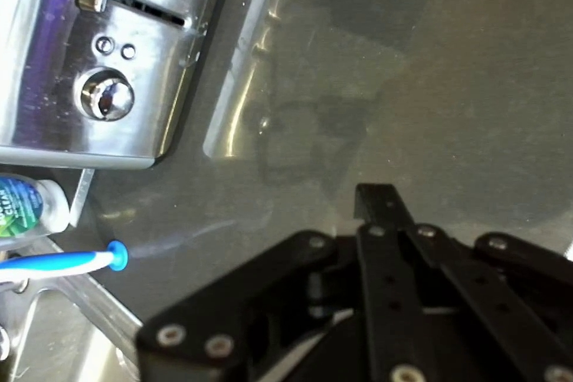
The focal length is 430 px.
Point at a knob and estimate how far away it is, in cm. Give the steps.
Pixel: (107, 97)
Edges: (107, 69), (107, 120)
Span in the image = 120 - 69 = 51 px
Physical span ≈ 3.6 cm
Depth = focal length * physical span / span in the image = 430 * 3.6 / 51 = 30.4 cm
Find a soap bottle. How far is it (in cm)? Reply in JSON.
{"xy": [7, 209], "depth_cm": 43.3}
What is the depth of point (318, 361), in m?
0.08
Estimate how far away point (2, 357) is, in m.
0.55
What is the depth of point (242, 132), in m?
0.37
